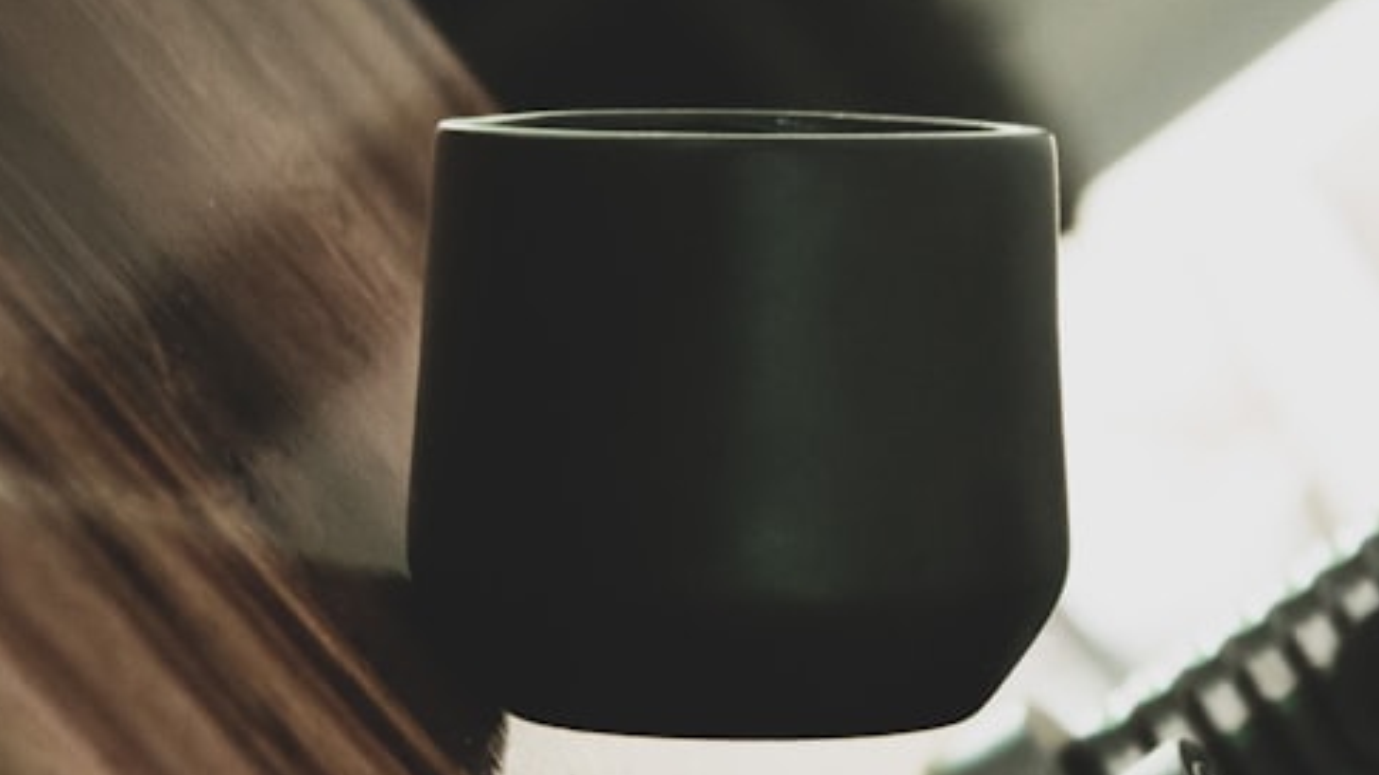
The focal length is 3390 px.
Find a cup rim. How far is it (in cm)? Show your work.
Location: (724, 123)
Endpoints: (446, 123), (1042, 134)
Size in the image = sqrt((1042 - 446)^2 + (134 - 123)^2) = 596 px
True size: about 7.2 cm
Distance = focal length * true size / size in the image = 3390 * 7.2 / 596 = 41.0 cm
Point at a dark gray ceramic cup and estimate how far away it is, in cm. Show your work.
Location: (736, 418)
Endpoints: (418, 413), (1059, 418)
Size in the image = sqrt((1059 - 418)^2 + (418 - 413)^2) = 641 px
True size: about 6.6 cm
Distance = focal length * true size / size in the image = 3390 * 6.6 / 641 = 34.9 cm
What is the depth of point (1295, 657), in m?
0.466
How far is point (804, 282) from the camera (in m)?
0.344
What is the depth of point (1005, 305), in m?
0.363
